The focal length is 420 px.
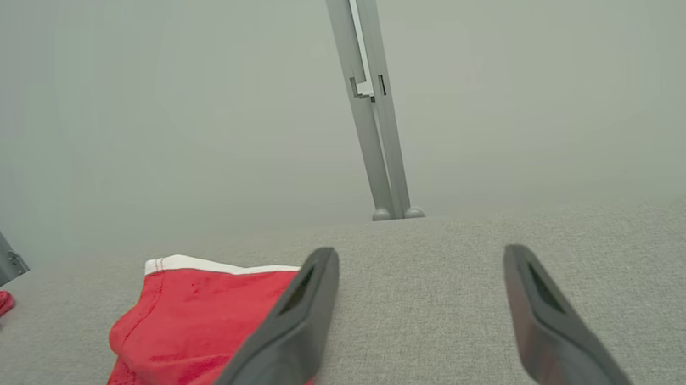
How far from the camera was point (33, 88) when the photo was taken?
3.100 ft

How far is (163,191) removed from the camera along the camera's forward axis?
38.24 inches

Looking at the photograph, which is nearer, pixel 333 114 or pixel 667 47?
pixel 667 47

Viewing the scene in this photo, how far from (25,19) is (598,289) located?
3.486 ft

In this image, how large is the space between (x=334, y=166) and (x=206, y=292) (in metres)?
0.508

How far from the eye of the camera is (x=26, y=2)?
86.7 centimetres

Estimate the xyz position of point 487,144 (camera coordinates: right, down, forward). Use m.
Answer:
(0.259, -0.086, 0.724)

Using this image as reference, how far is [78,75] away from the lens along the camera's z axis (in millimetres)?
904

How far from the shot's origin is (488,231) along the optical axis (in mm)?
444

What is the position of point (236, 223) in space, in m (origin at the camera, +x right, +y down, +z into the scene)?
(-0.227, 0.070, 0.959)

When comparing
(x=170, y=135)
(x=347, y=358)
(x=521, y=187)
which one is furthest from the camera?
(x=170, y=135)

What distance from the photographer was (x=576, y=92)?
646 mm

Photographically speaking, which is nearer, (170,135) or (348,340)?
(348,340)

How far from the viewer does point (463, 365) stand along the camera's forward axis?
0.280m

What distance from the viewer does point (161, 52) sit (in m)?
0.837

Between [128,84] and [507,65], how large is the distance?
707mm

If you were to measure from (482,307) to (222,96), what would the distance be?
2.209 ft

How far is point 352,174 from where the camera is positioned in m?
0.836

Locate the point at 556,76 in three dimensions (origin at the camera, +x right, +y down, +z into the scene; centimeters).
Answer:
(34.5, -18.9, 64.6)

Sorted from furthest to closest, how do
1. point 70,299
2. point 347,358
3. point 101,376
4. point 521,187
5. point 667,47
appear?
point 521,187 → point 667,47 → point 70,299 → point 101,376 → point 347,358

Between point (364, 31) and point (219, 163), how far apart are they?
0.401 m

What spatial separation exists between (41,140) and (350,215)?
688 millimetres

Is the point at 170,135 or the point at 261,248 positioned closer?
the point at 261,248
